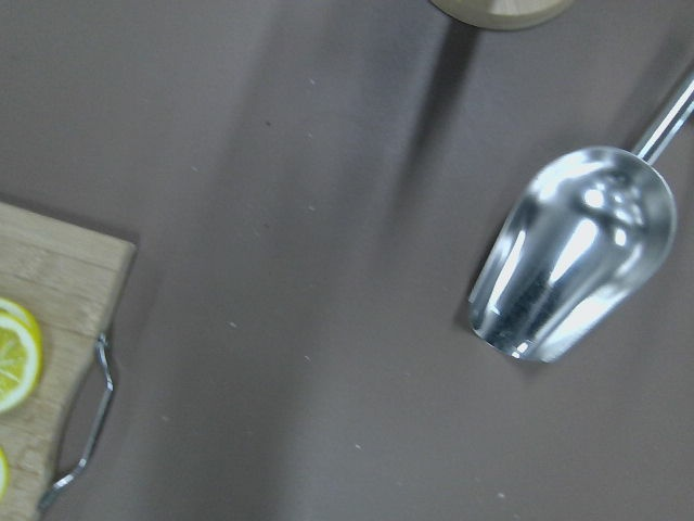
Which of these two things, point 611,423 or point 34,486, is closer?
point 34,486

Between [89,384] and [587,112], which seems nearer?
[89,384]

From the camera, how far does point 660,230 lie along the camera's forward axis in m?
0.313

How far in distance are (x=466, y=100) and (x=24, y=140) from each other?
309 mm

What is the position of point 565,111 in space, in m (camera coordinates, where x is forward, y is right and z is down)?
(0.361, 0.156, -0.106)

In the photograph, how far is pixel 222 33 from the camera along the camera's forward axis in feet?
1.168

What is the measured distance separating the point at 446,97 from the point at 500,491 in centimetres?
27.3

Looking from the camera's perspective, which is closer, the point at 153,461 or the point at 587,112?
the point at 153,461

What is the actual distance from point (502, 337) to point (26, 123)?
0.356m

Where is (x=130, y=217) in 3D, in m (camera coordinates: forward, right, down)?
(0.341, -0.148, -0.028)

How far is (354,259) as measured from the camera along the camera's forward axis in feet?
1.131

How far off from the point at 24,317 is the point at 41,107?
14.6 centimetres

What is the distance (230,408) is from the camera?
33.2 cm

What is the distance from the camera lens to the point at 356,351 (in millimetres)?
339

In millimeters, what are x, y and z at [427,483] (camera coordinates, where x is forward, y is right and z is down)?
(333, 53, 149)

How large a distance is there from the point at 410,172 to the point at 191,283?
16.9 cm

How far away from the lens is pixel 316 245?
345 millimetres

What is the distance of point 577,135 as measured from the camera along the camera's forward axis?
0.360 meters

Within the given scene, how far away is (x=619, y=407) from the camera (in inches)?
13.50

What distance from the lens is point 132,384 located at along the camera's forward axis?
33.1 cm

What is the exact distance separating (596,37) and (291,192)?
0.826ft
